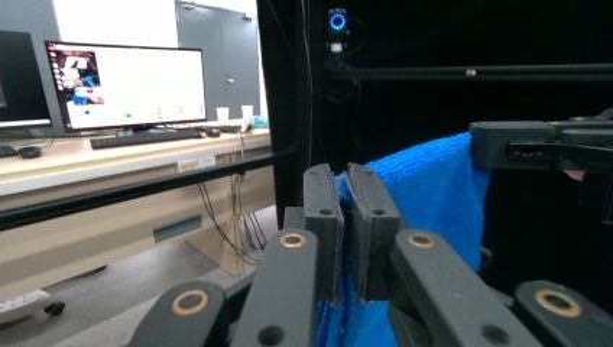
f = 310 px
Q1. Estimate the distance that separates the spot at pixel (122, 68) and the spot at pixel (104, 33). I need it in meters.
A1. About 2.14 metres, straight-line.

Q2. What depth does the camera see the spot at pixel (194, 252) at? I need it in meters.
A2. Looks like 1.88 metres.

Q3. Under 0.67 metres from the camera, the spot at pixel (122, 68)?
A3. No

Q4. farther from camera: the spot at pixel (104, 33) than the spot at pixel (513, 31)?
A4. Yes

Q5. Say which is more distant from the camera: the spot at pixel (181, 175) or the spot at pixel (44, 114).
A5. My answer is the spot at pixel (44, 114).

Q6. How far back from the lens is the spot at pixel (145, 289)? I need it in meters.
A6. 1.54 metres from the camera.

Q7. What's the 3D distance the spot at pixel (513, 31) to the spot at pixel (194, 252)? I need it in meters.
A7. That's roughly 1.83 metres.

